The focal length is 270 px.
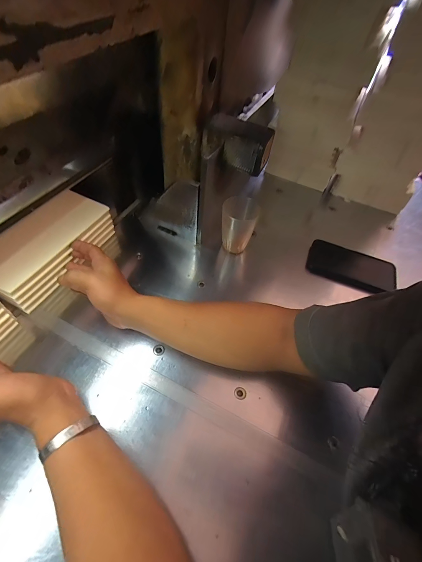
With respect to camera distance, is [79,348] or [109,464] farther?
[79,348]

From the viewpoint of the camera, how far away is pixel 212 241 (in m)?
0.545

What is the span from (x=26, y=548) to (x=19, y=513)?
0.033 meters

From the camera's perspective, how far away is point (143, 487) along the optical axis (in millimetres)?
289

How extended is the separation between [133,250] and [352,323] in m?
0.558

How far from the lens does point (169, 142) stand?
0.462 meters

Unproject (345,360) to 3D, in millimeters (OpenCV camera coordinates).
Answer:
(148, 87, 302)

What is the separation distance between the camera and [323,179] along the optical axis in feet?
2.154

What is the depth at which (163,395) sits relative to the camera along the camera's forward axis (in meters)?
0.378

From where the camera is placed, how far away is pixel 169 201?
503 millimetres

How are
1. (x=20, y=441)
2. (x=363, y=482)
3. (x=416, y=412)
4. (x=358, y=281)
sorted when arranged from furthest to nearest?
(x=358, y=281)
(x=20, y=441)
(x=363, y=482)
(x=416, y=412)

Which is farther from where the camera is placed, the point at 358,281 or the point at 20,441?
the point at 358,281

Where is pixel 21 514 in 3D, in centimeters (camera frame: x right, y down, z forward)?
(-20.5, 25.3, 29.6)

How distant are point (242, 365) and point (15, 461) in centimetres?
29.4

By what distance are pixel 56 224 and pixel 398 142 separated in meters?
0.666

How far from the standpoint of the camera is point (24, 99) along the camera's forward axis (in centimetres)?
25.1

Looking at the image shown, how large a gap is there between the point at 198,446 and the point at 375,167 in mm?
625

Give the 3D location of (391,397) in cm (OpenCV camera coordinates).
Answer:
(15.4, 9.9, 23.3)

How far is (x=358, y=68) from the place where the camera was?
54.8 cm

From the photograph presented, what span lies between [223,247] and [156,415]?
1.057 feet

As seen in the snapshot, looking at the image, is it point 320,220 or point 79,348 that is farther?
point 320,220

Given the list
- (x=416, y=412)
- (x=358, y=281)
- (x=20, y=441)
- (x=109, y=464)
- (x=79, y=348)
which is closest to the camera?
(x=416, y=412)

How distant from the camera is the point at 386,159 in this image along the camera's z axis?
559mm
